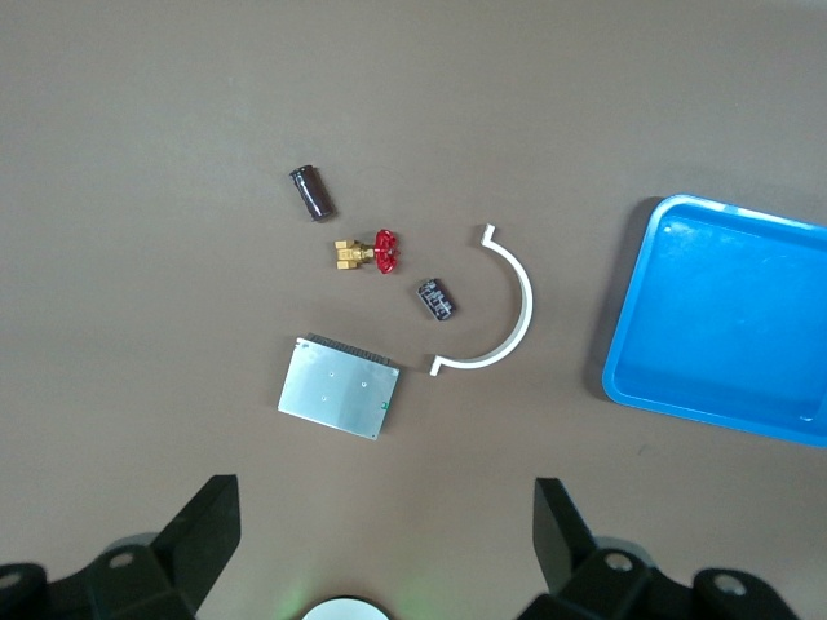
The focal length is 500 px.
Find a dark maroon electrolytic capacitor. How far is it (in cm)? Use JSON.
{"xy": [305, 177], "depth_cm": 58.6}
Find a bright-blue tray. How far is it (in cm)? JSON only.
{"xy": [719, 342], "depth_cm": 63.9}
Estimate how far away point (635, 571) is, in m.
0.101
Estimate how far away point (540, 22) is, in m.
0.573
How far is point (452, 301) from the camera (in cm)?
63.2
